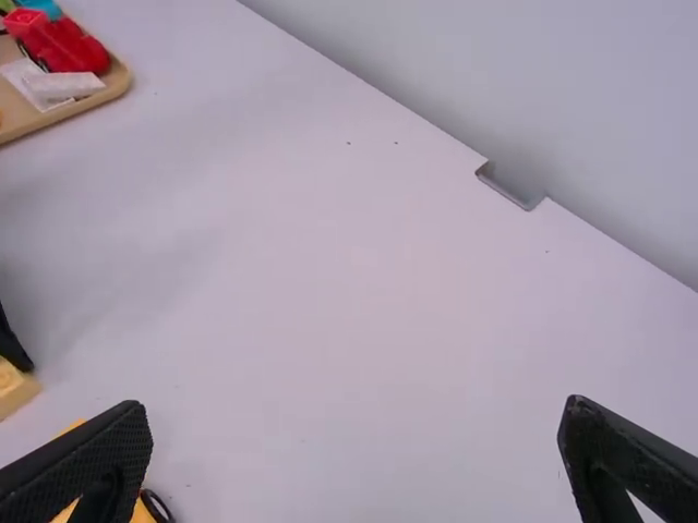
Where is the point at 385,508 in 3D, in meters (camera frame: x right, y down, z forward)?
(0.021, 0.142, 0.249)

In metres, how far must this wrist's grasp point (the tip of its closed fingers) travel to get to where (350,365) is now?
0.20

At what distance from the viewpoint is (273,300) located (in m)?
0.32

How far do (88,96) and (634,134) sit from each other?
1.645 ft

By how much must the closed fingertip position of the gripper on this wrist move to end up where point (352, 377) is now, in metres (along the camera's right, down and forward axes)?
(0.001, 0.041, 0.197)

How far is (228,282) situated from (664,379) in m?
0.33

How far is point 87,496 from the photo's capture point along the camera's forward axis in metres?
0.08

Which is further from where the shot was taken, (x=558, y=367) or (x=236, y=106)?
(x=236, y=106)

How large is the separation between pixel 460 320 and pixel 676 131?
21.3 cm

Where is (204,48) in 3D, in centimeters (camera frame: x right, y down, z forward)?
(-17.3, -26.0, 50.5)

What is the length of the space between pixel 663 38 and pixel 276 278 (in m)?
0.32

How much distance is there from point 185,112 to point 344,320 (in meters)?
0.28

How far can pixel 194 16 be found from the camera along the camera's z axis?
0.54m

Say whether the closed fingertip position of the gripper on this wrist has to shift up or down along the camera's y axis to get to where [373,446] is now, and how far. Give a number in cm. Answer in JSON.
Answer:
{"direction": "down", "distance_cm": 7.8}

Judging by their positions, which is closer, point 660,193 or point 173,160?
point 660,193

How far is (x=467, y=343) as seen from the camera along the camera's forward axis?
0.31 meters

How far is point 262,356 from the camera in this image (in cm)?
29.6

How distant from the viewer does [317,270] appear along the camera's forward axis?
0.34 meters

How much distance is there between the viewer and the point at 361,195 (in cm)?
38.7

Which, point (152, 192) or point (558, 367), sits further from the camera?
point (152, 192)

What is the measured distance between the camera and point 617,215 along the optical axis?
383 millimetres

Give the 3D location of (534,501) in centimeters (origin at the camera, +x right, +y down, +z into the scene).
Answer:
(11.1, 14.2, 25.5)

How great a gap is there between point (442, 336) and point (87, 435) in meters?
0.27

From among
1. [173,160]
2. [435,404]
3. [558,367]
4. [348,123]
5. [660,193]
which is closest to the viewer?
[435,404]

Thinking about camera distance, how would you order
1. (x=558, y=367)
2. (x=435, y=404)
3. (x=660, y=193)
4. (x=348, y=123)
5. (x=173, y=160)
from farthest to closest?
1. (x=348, y=123)
2. (x=173, y=160)
3. (x=660, y=193)
4. (x=558, y=367)
5. (x=435, y=404)

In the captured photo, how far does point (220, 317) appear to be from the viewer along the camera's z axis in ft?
1.02

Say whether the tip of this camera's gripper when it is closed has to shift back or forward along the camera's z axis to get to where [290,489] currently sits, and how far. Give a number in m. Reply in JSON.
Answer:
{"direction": "forward", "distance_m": 0.157}
